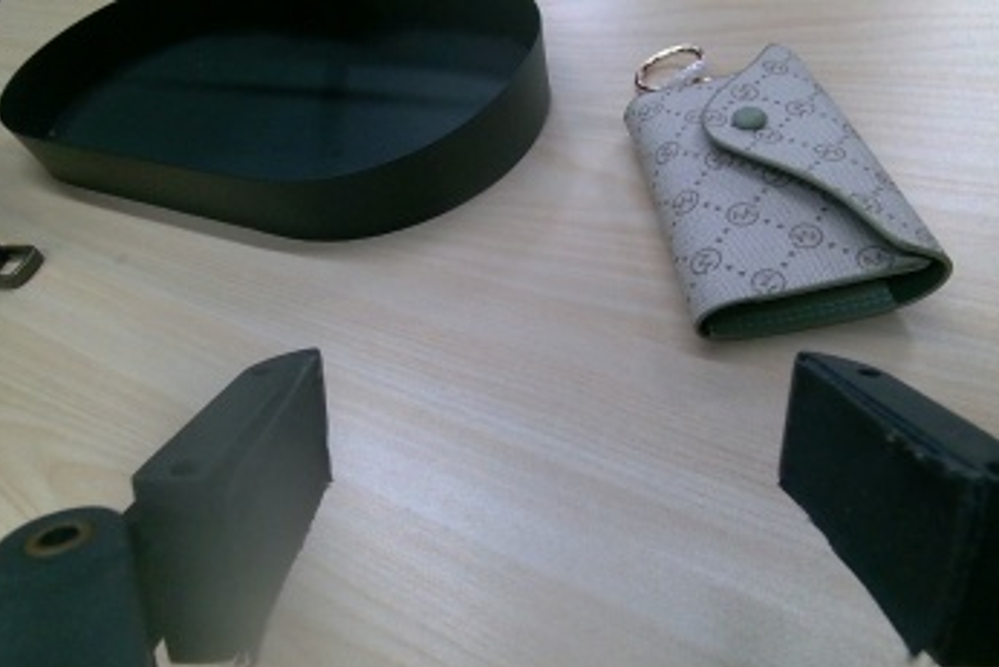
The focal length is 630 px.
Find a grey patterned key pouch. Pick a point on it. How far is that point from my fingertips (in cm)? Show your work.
Where the fingertips would meet: pixel (548, 382), depth ≈ 11.2 cm
Grey patterned key pouch: pixel (806, 252), depth ≈ 16.8 cm
Forward = object depth - fingertip depth = 16.8 - 11.2 = 5.6 cm
Right of the fingertips ≈ 7.4 cm
Down from the fingertips ≈ -3.2 cm
Distance = √(forward² + right² + down²) = √(5.6² + 7.4² + (-3.2)²) = 9.8 cm
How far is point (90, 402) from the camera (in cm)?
21.5
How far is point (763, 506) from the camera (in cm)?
15.0
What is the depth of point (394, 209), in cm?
22.9
